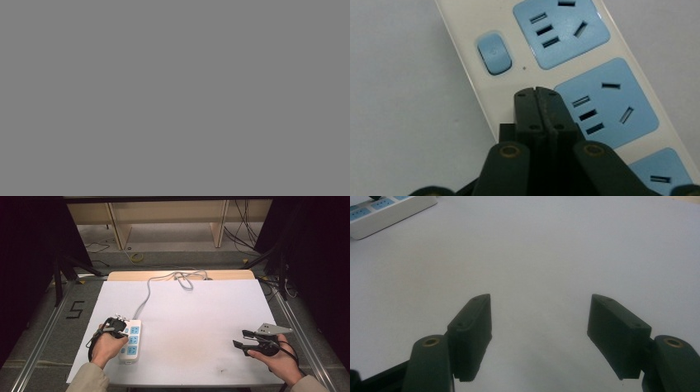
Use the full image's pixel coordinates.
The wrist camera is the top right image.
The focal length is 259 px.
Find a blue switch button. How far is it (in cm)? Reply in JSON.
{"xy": [493, 55], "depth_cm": 11.6}
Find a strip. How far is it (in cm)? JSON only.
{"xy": [541, 56], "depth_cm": 11.5}
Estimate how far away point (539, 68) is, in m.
0.11
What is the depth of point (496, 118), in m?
0.11
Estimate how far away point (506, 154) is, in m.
0.07
